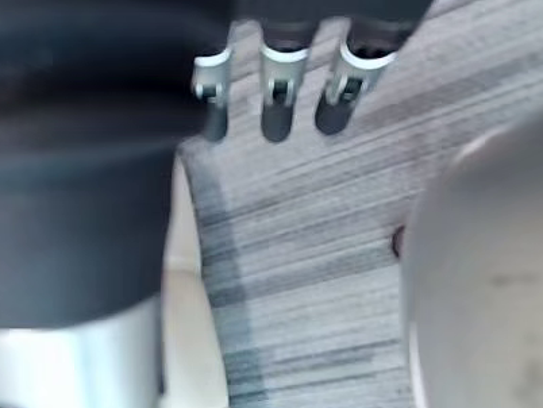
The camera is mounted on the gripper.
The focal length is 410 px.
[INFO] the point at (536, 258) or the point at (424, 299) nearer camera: The point at (536, 258)
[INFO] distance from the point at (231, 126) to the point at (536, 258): 0.64 meters
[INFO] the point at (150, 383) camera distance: 0.07 meters
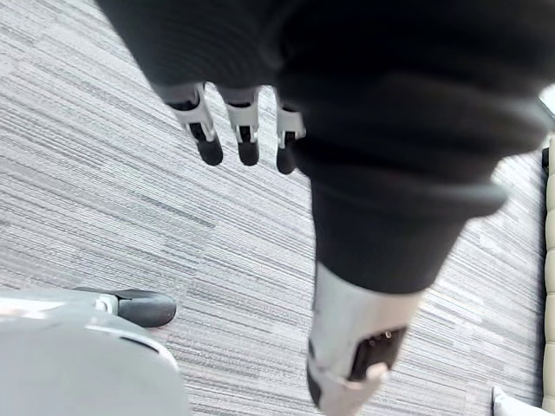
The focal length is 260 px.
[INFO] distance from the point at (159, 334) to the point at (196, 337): 0.07 meters
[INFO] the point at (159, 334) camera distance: 0.53 meters
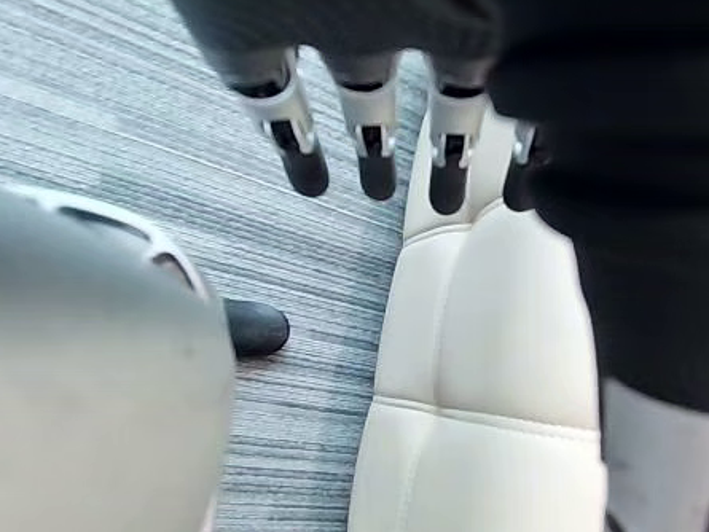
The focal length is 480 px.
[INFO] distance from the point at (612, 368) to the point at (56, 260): 0.12 meters
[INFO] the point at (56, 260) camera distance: 0.12 meters
